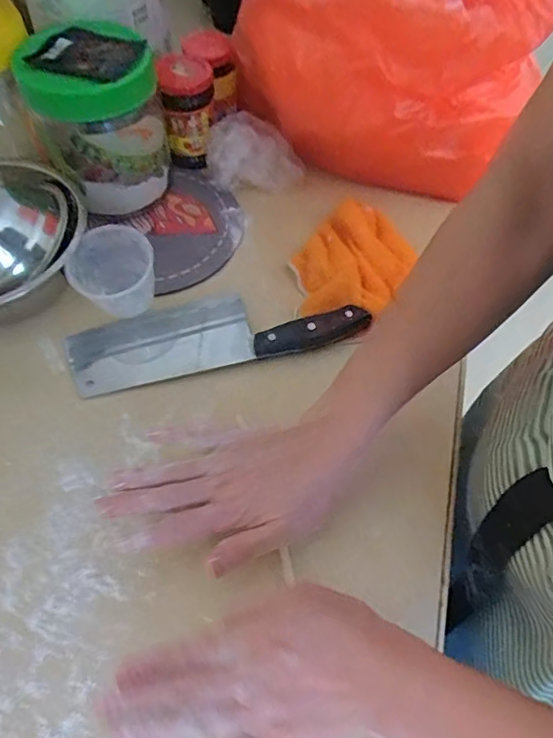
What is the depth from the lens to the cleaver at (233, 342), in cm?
49.8
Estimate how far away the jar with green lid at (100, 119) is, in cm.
54.2
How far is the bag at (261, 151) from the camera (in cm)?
60.5
